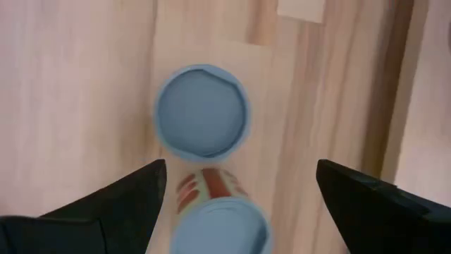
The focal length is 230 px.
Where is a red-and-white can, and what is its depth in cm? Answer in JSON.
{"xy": [212, 212], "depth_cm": 13.7}
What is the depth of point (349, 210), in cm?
8.4
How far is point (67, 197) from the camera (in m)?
0.17
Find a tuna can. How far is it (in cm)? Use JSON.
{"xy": [202, 111], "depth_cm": 15.8}
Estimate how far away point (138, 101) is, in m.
0.17
